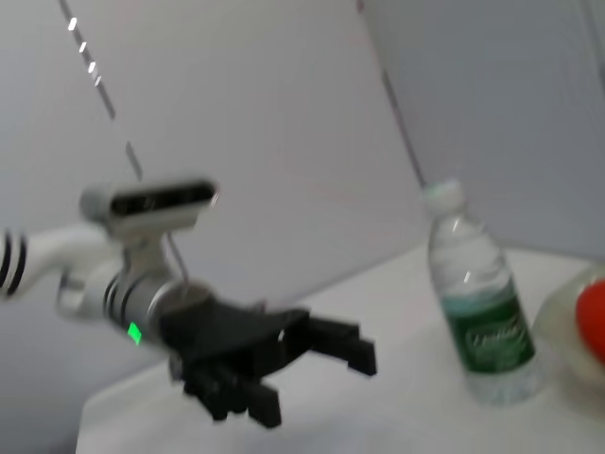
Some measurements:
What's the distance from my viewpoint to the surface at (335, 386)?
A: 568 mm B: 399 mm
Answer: A
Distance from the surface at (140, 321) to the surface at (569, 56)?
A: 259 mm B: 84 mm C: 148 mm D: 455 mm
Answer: D
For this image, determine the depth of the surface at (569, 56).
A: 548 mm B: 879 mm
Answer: A
